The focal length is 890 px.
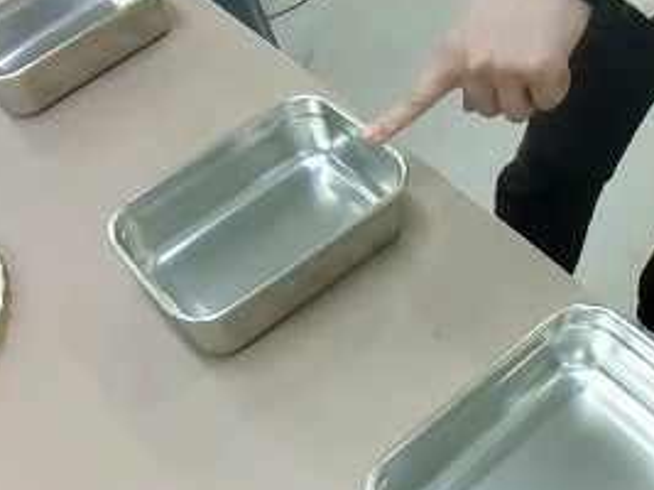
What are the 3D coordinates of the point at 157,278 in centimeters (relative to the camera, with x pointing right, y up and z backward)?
(-11.9, -2.3, -61.5)

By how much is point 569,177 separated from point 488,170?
26.99 inches

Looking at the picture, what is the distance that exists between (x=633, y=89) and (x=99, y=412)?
780mm

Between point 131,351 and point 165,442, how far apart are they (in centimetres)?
7.7

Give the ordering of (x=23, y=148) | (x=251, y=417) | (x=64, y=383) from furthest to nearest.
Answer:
(x=23, y=148) → (x=64, y=383) → (x=251, y=417)

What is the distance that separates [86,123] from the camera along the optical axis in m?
0.744

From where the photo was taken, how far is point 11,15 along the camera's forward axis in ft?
2.637

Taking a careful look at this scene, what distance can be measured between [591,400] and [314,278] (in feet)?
0.628

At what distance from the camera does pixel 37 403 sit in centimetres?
57.3

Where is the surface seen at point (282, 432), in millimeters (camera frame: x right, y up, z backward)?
(-28, -115, -534)

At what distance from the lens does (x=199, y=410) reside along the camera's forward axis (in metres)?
0.551

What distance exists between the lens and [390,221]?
0.587 m

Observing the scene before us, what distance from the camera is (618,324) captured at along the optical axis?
1.580 feet

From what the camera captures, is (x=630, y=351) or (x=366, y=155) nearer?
(x=630, y=351)

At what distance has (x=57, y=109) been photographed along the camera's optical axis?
0.762m

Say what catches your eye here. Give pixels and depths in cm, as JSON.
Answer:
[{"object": "container", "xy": [258, 219], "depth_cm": 63.9}]

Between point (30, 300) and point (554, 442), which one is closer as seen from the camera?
point (554, 442)

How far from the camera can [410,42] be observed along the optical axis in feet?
7.089
